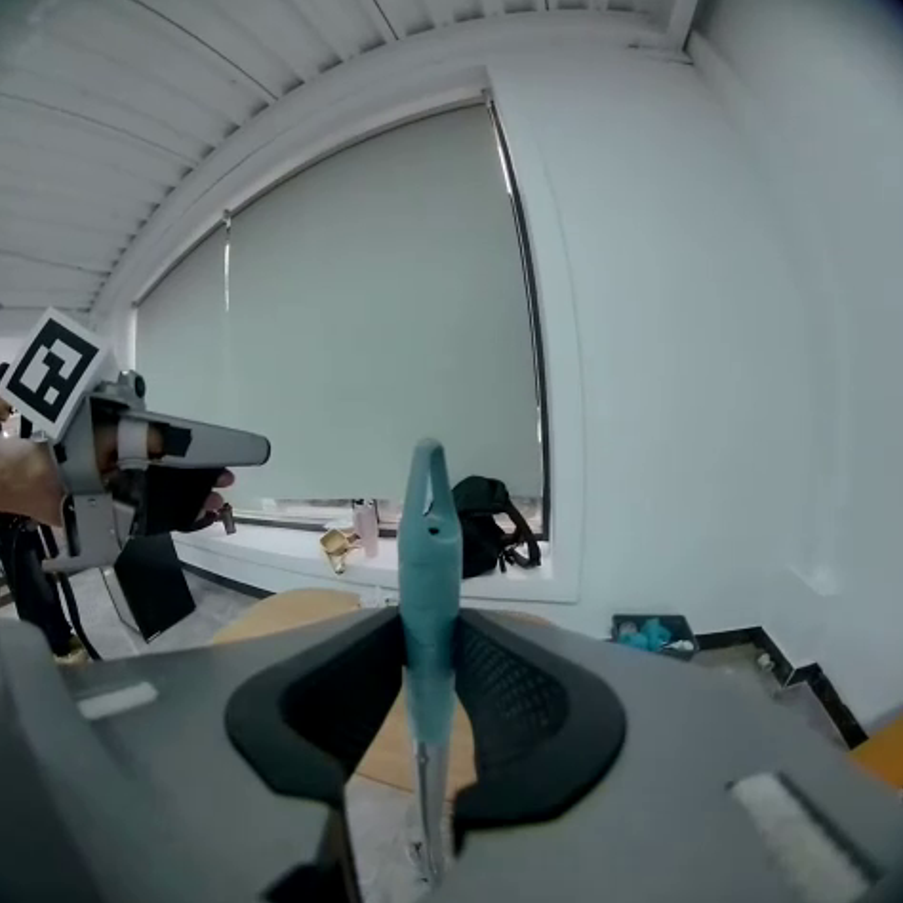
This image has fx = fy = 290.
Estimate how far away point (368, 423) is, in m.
1.281
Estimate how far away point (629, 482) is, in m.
0.792
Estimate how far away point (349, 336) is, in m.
1.220
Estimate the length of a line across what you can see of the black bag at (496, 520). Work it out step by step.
Actual span ≈ 35.8 cm
Edge pixels: (491, 478), (502, 570)
Span in pixels = √((502 − 491)² + (570 − 478)²) = 93 px
